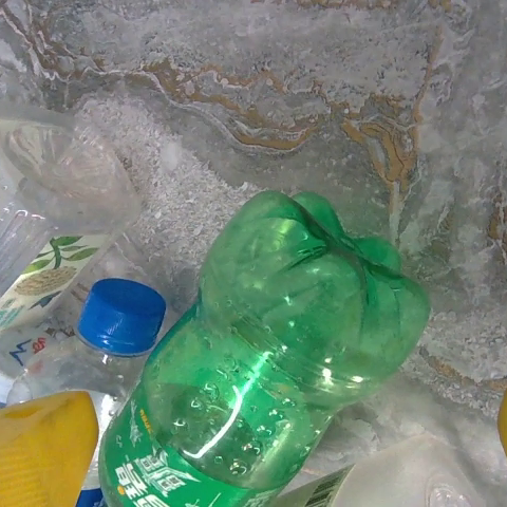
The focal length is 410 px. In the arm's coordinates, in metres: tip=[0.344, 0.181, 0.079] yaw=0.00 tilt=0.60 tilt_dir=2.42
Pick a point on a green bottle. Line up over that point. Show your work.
Green bottle: pixel (271, 358)
Spot straight below the gripper: (317, 394)
Error right in the picture ≈ -0.010 m
Error up in the picture ≈ 0.009 m
Picture right, in the arm's axes = (cos(yaw), sin(yaw)) = (cos(0.00), sin(0.00)) = (1.000, 0.000)
Picture up, in the arm's axes = (-sin(yaw), cos(yaw)) = (0.000, 1.000)
Move = error right × picture right + error up × picture up = -0.010 × (1.000, 0.000) + 0.009 × (0.000, 1.000) = (-0.010, 0.009) m
Target = tip + move = (0.344, 0.181) + (-0.010, 0.009) = (0.334, 0.190) m
Distance to move = √((-0.010)² + 0.009²) = 0.013 m
Lined up already (within 0.02 m)? 0.013 < 0.02, so yes
